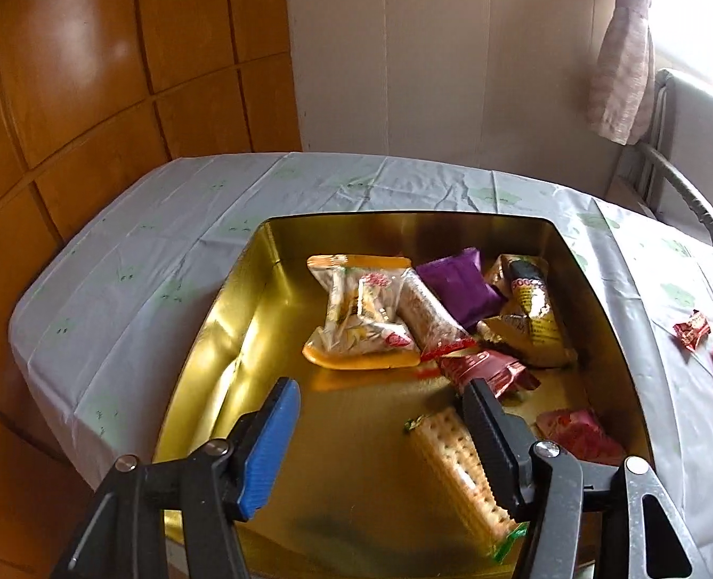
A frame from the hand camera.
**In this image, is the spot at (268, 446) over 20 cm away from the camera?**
No.

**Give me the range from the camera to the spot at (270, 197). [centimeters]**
42.8

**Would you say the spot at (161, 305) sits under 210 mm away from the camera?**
No.

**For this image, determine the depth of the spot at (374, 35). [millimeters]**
993

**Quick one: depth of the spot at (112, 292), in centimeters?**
32.2

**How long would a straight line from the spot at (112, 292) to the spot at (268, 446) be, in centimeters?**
36.9

